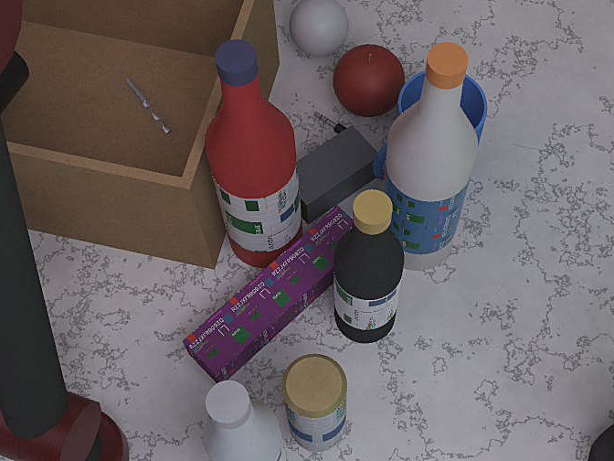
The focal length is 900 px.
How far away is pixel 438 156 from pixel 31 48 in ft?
1.791

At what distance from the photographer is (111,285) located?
0.908 m

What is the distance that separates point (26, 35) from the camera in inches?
41.14

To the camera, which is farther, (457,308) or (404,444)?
(457,308)

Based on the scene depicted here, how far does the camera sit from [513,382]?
33.49 inches

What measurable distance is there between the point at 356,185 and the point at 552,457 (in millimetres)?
330

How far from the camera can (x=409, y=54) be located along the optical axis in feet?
3.349

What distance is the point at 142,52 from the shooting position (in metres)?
1.029

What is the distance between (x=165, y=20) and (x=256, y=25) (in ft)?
0.512

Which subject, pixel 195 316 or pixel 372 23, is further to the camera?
pixel 372 23

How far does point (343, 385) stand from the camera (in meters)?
0.719

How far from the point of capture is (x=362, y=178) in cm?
93.0

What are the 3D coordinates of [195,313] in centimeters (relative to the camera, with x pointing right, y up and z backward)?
(-11.1, -8.2, -89.2)

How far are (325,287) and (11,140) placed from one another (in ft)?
1.258

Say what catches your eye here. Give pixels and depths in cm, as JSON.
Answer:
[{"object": "block", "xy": [334, 172], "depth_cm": 90.7}, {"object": "bottle", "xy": [431, 162], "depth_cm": 72.5}]

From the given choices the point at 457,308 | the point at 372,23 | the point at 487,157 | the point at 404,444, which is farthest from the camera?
the point at 372,23

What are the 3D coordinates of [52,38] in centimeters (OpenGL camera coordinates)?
(-29.2, 22.0, -104.2)

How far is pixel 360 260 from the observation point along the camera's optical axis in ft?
2.382
